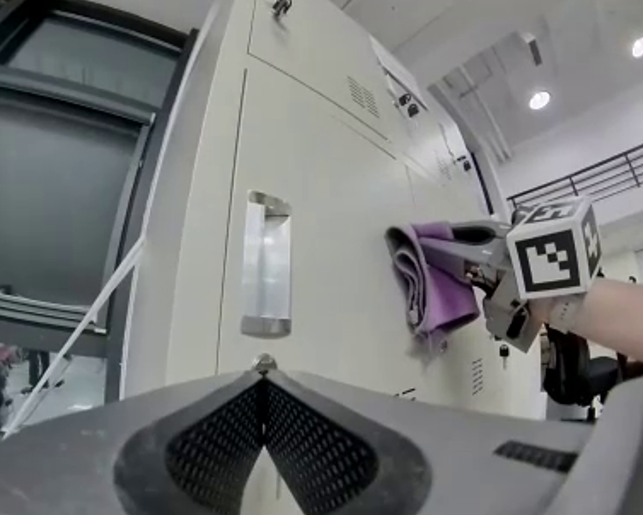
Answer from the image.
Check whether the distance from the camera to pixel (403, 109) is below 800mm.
yep

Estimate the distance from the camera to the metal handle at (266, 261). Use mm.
187mm

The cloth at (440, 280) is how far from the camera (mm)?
315mm

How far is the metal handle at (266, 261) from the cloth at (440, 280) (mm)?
228mm

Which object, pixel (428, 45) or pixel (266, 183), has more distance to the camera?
pixel (428, 45)

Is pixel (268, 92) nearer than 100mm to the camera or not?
nope

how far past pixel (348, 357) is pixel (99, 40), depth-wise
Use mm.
523mm

